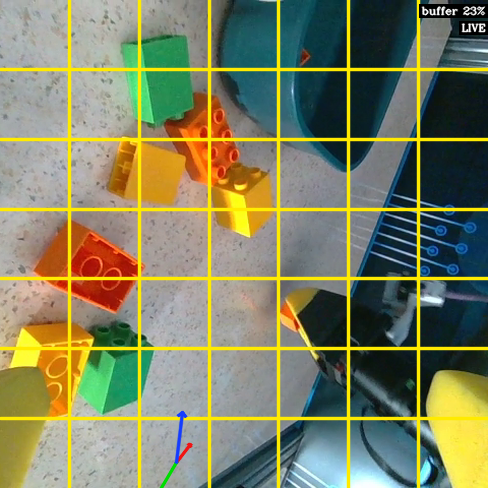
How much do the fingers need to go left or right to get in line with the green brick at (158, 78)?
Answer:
left by 1.6 inches
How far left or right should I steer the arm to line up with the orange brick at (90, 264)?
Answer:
left by 2.9 inches
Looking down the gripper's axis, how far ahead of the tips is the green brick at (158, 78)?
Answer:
5.9 inches
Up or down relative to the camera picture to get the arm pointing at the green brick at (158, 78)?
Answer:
up
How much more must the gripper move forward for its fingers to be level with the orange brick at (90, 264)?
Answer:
4.2 inches
